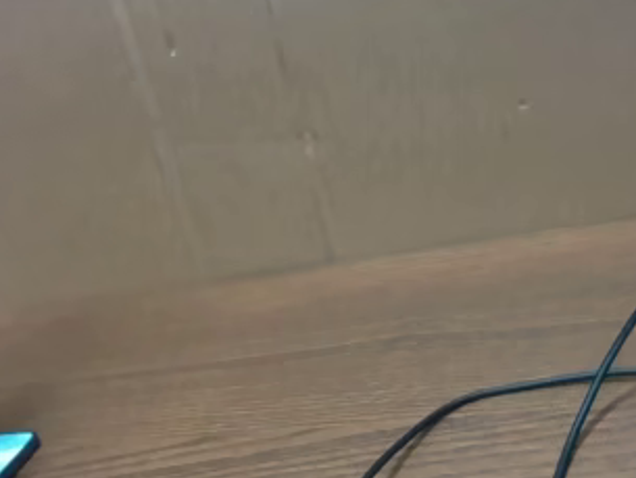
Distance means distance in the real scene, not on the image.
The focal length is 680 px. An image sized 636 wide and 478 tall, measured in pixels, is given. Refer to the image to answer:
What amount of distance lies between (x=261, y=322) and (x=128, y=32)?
0.936 ft

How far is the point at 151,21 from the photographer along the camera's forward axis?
2.016ft

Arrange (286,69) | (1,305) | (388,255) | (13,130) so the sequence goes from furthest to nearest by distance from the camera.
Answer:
(1,305) → (13,130) → (388,255) → (286,69)

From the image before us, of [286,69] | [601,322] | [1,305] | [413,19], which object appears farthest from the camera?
[1,305]

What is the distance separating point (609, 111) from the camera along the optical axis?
0.555 m

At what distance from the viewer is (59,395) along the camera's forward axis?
554mm

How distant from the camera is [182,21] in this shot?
1.999ft

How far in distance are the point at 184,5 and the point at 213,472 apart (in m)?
0.398

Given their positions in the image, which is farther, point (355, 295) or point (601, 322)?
point (355, 295)

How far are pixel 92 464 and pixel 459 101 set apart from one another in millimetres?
404

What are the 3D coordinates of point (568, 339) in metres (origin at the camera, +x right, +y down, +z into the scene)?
(0.167, 0.067, 0.440)

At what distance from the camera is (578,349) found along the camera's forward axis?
0.427 m

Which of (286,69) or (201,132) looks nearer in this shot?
(286,69)

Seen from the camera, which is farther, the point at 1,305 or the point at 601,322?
the point at 1,305

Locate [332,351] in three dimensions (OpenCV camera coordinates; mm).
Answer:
(12, 85, 505)

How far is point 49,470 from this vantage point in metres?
0.458

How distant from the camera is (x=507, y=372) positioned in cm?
42.3

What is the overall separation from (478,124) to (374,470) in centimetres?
33.1

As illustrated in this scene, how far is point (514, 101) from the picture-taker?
0.570m

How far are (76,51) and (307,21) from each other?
0.220m

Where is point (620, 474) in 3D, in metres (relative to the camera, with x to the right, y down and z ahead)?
(0.151, 0.117, 0.323)

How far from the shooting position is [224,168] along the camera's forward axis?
2.138 feet

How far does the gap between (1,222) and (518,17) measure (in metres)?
0.551
